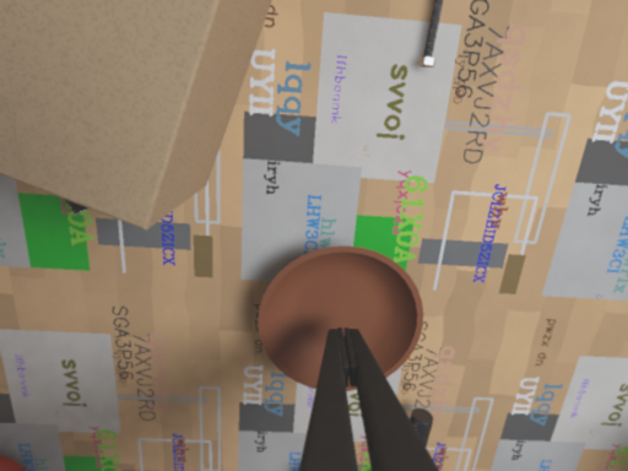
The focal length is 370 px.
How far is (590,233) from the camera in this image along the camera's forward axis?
18.8 cm

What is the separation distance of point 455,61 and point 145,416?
0.245 metres

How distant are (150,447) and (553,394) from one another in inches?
9.47

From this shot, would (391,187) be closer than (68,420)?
Yes

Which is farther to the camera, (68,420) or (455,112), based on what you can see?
(68,420)

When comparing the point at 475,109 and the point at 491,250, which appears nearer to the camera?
the point at 475,109

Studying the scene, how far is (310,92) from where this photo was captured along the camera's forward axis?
0.163 m

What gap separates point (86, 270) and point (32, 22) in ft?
0.417

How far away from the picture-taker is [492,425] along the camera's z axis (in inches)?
8.82

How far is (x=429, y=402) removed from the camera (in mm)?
217

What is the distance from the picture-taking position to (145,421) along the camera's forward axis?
215 millimetres

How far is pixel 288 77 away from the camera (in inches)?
6.34

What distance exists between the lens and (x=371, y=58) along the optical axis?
0.524 feet

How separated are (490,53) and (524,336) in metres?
0.148

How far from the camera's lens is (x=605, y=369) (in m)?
0.214

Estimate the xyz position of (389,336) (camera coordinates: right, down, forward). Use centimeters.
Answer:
(3.9, 5.3, 19.3)

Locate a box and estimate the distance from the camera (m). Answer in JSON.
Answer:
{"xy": [120, 97], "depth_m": 0.095}

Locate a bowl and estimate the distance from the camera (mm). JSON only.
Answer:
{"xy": [339, 302], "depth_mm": 191}

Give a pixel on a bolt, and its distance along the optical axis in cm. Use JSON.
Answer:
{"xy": [432, 36], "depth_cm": 15.3}

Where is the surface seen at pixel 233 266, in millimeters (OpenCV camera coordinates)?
(-40, 16, 187)
